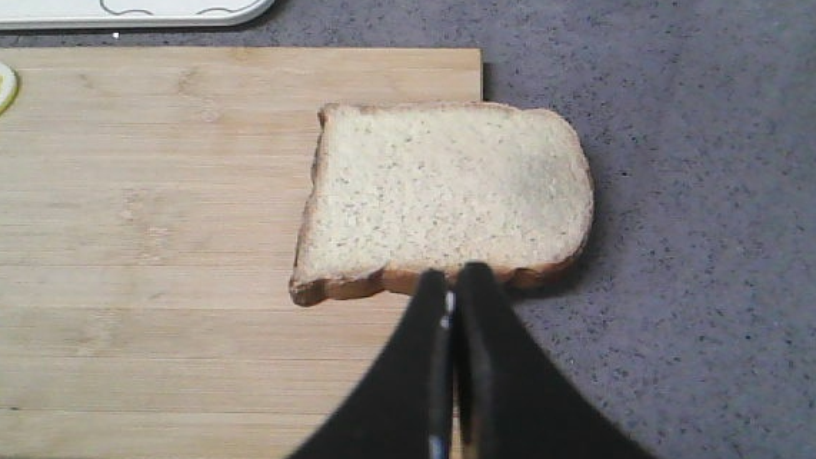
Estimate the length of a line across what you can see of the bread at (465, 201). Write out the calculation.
True size ≈ 13.7 cm
Edges: (306, 205), (593, 199)
Size in the image = √((593 - 306)² + (205 - 199)²) = 287 px
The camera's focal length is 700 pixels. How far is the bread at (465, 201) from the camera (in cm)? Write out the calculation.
Distance from the camera = focal length × true size / size in the image = 700 × 13.7 / 287 = 33.4 cm
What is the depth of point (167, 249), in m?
0.341
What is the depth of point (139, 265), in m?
0.336
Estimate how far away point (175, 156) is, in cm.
37.9
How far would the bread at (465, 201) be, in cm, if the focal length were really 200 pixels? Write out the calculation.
Distance from the camera = focal length × true size / size in the image = 200 × 13.7 / 287 = 9.5 cm
